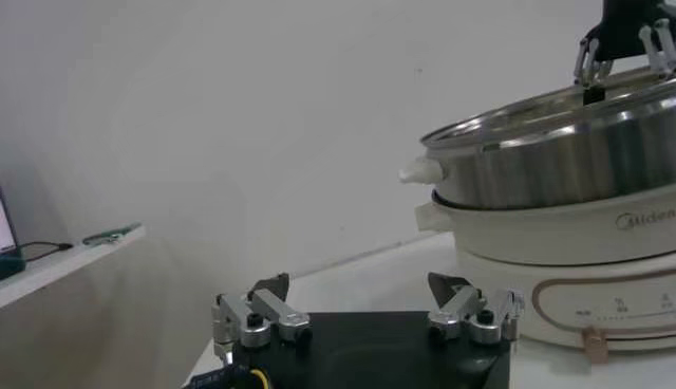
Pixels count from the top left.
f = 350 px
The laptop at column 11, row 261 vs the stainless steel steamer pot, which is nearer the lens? the stainless steel steamer pot
